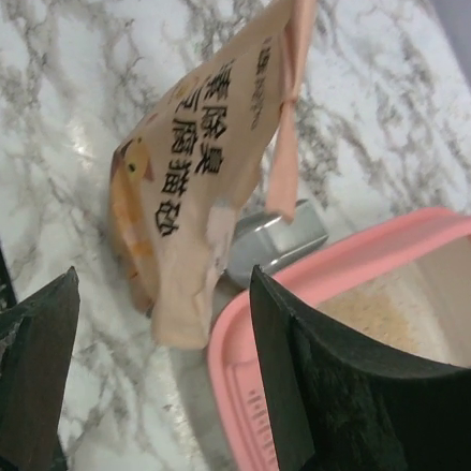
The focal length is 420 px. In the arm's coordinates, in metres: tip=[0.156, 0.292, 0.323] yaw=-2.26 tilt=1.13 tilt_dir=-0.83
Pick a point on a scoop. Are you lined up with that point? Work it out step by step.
Scoop: at (267, 243)
Going straight down, the gripper lands at: (95, 313)
Offset right in the image ≈ 0.197 m
Offset up in the image ≈ 0.080 m
Image right, in the arm's axes = (cos(yaw), sin(yaw)) = (cos(-2.26), sin(-2.26)) = (-0.636, -0.772)
Image up, in the arm's axes = (-sin(yaw), cos(yaw)) = (0.772, -0.636)
Move = offset right × image right + offset up × image up = 0.197 × (-0.636, -0.772) + 0.080 × (0.772, -0.636) = (-0.064, -0.203) m
Target = tip + move = (0.156, 0.292) + (-0.064, -0.203) = (0.092, 0.089) m
Length of the move = √((-0.064)² + (-0.203)²) = 0.213 m
Lined up (within 0.02 m)? 0.213 ≥ 0.02, so no
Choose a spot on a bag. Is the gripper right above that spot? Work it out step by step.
Bag: at (184, 178)
Going straight down, the gripper lands at: (95, 313)
Offset right in the image ≈ 0.049 m
Offset up in the image ≈ 0.092 m
Image right, in the arm's axes = (cos(yaw), sin(yaw)) = (cos(-2.26), sin(-2.26)) = (-0.636, -0.772)
Image up, in the arm's axes = (-sin(yaw), cos(yaw)) = (0.772, -0.636)
Move = offset right × image right + offset up × image up = 0.049 × (-0.636, -0.772) + 0.092 × (0.772, -0.636) = (0.040, -0.096) m
Target = tip + move = (0.156, 0.292) + (0.040, -0.096) = (0.196, 0.196) m
Length of the move = √(0.040² + (-0.096)²) = 0.104 m
Lined up (within 0.02 m)? 0.104 ≥ 0.02, so no
